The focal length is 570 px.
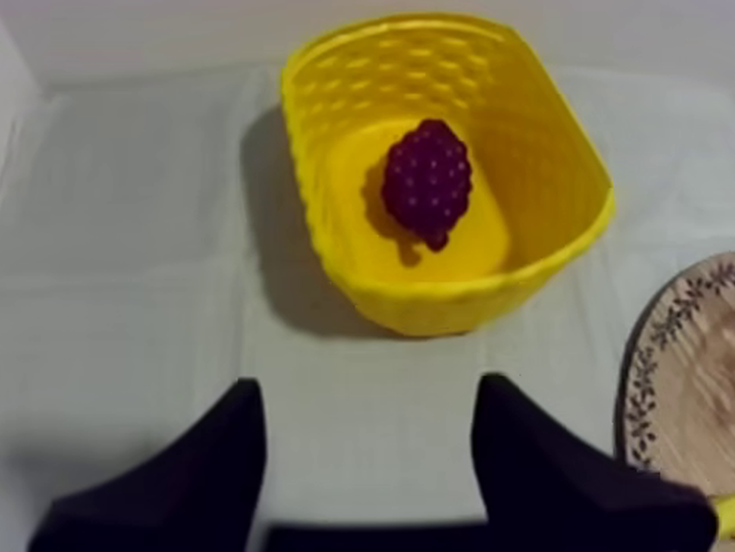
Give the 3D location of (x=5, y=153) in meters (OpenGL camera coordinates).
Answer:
(-0.372, 0.127, -0.488)

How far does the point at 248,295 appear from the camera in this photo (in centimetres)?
42.7

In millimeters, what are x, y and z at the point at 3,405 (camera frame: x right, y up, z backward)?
(-293, -105, -381)

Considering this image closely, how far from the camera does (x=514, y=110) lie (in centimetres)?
42.8

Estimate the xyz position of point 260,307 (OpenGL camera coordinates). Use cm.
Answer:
(-8.0, -2.4, -42.2)

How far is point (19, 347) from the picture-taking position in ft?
1.326

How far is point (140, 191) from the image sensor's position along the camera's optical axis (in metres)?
0.473

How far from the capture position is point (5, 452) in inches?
14.28

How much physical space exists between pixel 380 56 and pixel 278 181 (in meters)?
0.136

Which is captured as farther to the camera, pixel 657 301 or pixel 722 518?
pixel 657 301

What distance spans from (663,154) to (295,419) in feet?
1.379

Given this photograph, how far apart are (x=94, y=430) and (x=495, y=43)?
0.430 meters

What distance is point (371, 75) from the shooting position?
450 millimetres

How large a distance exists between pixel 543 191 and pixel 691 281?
155mm

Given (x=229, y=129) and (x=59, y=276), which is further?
(x=229, y=129)

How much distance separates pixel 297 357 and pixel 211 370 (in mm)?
63

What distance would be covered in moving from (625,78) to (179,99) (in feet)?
1.532

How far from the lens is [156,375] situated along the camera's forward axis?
397 millimetres

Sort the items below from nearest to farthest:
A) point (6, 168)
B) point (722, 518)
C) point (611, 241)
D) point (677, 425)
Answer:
1. point (722, 518)
2. point (677, 425)
3. point (611, 241)
4. point (6, 168)

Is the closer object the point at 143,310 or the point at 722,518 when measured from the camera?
the point at 722,518

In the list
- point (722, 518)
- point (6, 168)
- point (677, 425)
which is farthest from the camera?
point (6, 168)

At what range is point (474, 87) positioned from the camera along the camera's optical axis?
0.460 meters

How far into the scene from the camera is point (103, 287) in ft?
1.411
